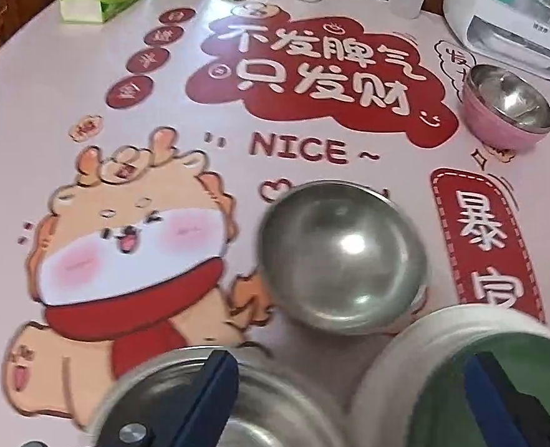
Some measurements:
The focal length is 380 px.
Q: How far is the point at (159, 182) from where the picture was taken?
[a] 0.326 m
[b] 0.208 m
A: [a] 0.326 m
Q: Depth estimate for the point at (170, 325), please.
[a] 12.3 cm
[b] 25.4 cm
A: [b] 25.4 cm
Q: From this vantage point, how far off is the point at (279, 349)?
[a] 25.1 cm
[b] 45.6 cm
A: [a] 25.1 cm
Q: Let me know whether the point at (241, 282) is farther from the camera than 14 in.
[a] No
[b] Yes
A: [a] No
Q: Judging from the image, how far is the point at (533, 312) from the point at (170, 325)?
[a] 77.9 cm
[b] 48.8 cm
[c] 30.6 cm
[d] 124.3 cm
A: [c] 30.6 cm
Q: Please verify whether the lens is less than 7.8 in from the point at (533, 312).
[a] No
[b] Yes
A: [a] No
